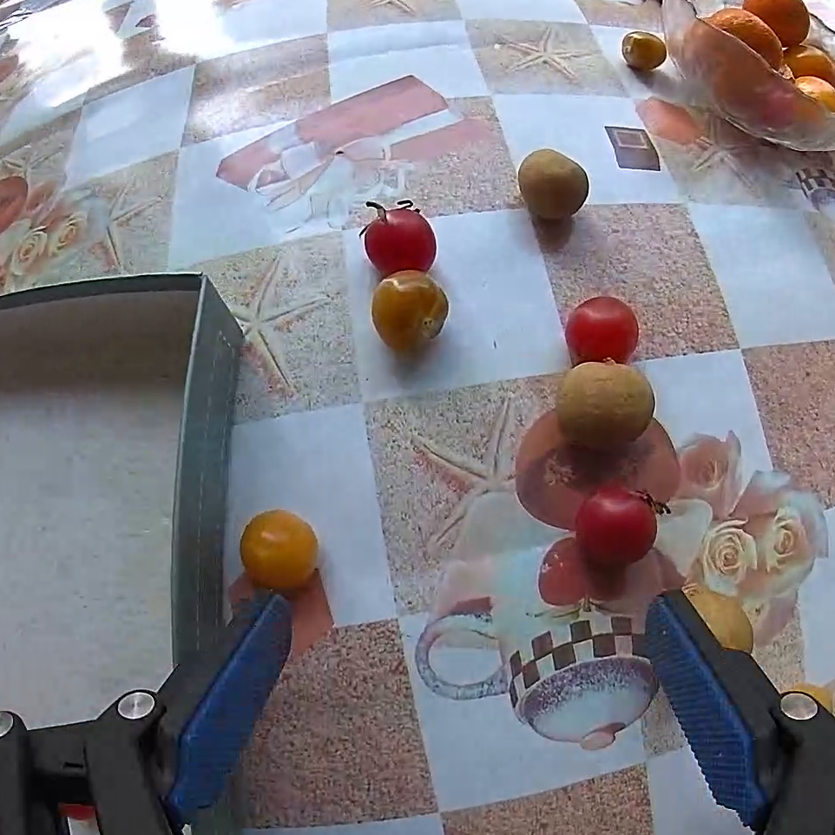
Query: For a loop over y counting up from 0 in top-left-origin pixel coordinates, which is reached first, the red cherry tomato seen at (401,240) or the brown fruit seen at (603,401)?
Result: the red cherry tomato
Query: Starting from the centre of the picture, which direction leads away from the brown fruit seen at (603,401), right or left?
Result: left
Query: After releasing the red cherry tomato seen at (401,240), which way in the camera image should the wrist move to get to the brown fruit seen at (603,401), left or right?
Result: right
